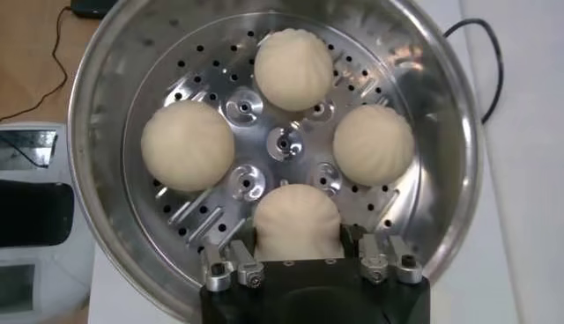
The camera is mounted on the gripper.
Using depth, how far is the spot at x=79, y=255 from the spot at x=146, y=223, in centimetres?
79.2 centimeters.
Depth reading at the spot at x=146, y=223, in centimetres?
23.6 centimeters.
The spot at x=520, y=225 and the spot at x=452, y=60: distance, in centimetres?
33.6 centimeters.
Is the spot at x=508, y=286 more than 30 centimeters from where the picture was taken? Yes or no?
Yes.
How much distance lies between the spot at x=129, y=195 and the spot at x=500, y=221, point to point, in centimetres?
52.6 centimeters.
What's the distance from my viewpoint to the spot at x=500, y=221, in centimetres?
46.2 centimeters.
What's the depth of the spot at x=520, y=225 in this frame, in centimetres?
43.0 centimeters.
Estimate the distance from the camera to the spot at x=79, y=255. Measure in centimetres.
83.1 centimeters.
